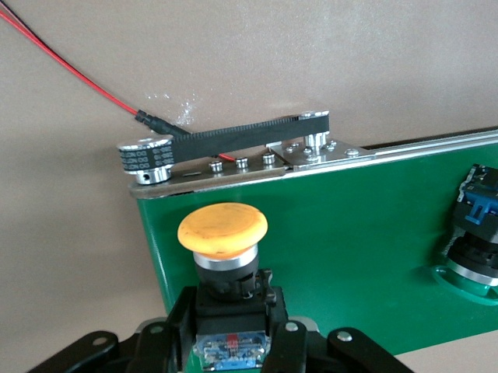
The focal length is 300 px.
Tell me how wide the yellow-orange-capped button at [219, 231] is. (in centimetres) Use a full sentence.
Width-wise, the yellow-orange-capped button at [219, 231] comes in at 3.7 centimetres.
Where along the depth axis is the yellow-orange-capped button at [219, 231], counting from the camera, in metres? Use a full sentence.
In this image, the depth of the yellow-orange-capped button at [219, 231] is roughly 0.125 metres.
